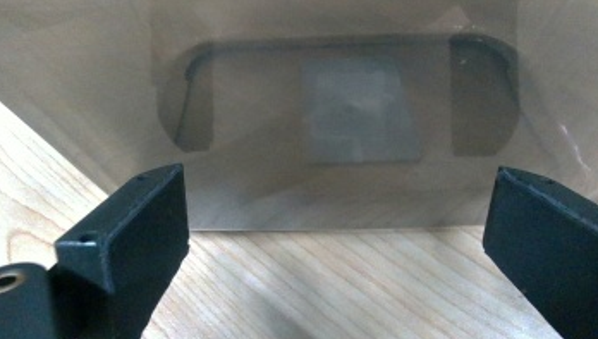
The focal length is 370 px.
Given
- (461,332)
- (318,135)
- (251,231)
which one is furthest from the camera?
(251,231)

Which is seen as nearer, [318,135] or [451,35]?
[451,35]

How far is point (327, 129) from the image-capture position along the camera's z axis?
3.29 inches

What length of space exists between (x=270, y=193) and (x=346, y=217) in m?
0.041

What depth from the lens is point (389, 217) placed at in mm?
139

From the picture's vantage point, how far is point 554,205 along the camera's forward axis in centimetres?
7.2

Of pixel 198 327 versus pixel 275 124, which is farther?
pixel 198 327

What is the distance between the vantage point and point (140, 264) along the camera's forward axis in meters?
0.070

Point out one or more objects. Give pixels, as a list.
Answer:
- clear wall [330,66]

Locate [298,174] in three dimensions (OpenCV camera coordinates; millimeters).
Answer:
(0, 1, 99)

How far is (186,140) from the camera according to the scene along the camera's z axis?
87mm

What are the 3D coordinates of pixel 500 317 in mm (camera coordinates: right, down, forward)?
(69, 50, 127)

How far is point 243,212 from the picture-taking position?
0.123 meters

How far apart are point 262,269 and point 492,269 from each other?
0.085 m

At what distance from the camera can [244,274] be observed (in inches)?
5.47

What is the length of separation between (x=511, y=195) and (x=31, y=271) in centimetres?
9.4

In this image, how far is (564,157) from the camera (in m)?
0.089

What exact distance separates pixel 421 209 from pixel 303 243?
46 millimetres
